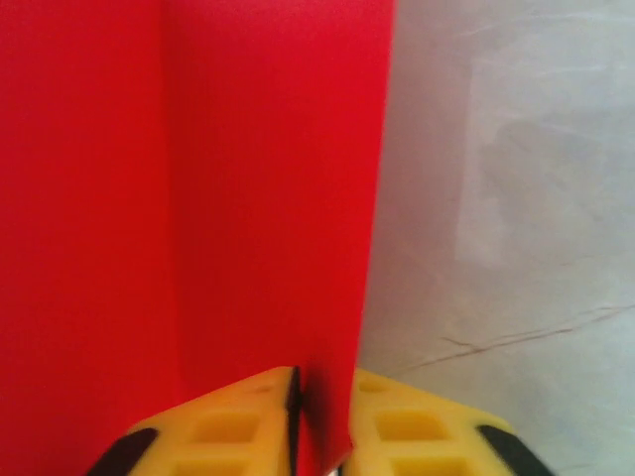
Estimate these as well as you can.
- the red sheet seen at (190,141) lateral offset from the fingertips (centimeters; use signs: + is left): 3.5
- forward fingertip travel left to the red sheet (centimeters): 4.2
- the red sheet up/down from approach axis (gripper frame) (centimeters; positive means up): 4.9
